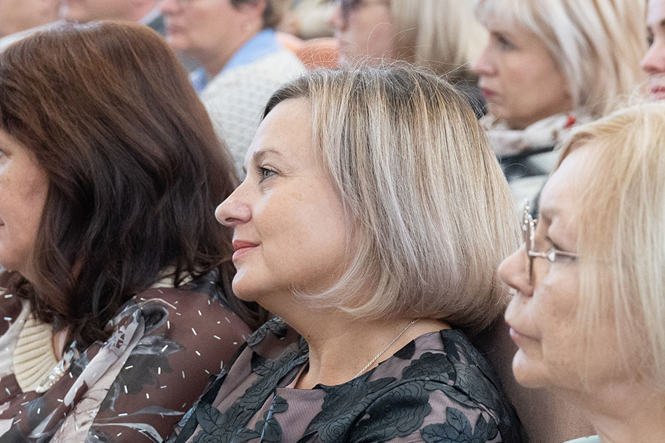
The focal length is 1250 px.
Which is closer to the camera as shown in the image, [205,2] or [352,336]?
[352,336]

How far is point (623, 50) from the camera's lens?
2.96m

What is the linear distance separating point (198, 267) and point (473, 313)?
49cm

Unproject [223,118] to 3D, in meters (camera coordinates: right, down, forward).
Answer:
(-0.28, -0.27, 3.23)

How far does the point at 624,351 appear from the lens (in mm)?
1217

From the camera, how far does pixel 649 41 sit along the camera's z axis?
3.10 meters

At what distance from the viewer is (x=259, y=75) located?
10.9 ft

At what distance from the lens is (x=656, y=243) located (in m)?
1.20

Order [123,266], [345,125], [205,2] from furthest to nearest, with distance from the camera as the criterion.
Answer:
[205,2]
[123,266]
[345,125]

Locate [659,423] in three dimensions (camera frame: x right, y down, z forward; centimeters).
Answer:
(32, 20, 125)

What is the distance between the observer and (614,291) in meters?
1.22

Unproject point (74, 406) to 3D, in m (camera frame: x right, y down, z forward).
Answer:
(-0.37, 0.27, 1.79)

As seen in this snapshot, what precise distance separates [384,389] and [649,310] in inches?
14.8

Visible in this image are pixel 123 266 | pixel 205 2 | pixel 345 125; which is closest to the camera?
pixel 345 125

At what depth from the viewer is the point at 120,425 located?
1717mm

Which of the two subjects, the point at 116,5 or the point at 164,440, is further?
the point at 116,5

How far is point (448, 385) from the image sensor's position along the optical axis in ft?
4.76

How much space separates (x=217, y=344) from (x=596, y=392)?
0.69m

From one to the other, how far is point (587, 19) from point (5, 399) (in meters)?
1.66

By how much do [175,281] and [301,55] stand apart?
1.12 metres

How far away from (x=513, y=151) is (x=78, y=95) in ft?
4.18

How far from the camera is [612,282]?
1227 millimetres
